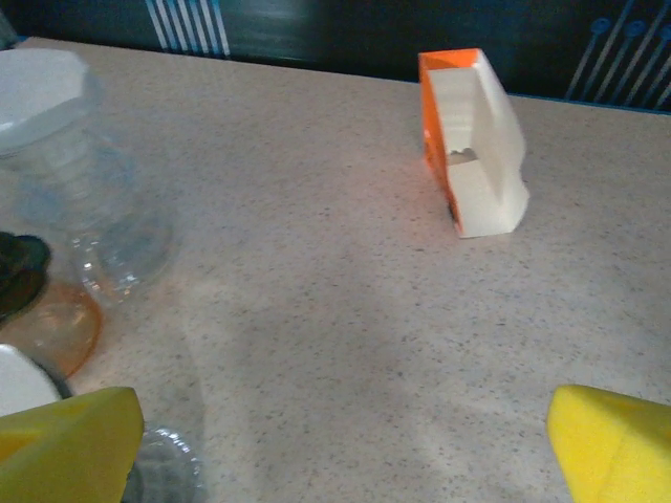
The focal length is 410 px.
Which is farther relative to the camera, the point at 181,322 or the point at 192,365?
the point at 181,322

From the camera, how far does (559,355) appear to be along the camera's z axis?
0.340 metres

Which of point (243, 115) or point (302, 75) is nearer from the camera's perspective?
point (243, 115)

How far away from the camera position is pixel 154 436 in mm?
313

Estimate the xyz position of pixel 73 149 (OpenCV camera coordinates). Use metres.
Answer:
(-0.180, -0.073, 0.278)

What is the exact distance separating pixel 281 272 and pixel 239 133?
0.734 ft

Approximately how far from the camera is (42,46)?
67.8 cm

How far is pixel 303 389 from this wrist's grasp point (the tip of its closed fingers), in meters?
0.252

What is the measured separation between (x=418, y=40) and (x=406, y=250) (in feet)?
1.063

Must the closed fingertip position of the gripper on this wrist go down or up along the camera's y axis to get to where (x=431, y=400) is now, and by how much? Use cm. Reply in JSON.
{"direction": "down", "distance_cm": 8.0}

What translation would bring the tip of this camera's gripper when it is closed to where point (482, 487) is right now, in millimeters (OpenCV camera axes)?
(102, 130, 195)

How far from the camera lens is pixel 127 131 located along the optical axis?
0.535 metres

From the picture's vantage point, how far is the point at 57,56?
288 millimetres

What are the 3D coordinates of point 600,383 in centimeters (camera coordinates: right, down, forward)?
(21.1, 10.2, 32.6)

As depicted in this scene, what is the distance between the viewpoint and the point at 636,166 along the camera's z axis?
1.522 feet

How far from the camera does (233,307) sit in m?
0.379

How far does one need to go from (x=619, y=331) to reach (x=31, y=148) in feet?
1.527

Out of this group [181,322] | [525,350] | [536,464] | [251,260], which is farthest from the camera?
[251,260]

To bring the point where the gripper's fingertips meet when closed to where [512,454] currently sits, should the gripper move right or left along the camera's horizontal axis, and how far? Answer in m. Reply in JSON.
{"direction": "right", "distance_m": 0.127}

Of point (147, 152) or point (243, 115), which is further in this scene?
point (243, 115)

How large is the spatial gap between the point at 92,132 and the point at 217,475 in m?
0.262

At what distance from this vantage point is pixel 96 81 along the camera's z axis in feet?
0.955

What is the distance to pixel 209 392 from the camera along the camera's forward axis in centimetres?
33.4

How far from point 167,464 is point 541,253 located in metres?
0.376

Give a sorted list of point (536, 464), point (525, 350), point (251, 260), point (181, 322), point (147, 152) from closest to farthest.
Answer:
point (536, 464), point (525, 350), point (181, 322), point (251, 260), point (147, 152)

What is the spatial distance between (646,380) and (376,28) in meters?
0.507

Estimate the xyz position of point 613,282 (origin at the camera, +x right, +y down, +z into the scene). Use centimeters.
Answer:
(25.8, 2.5, 37.8)
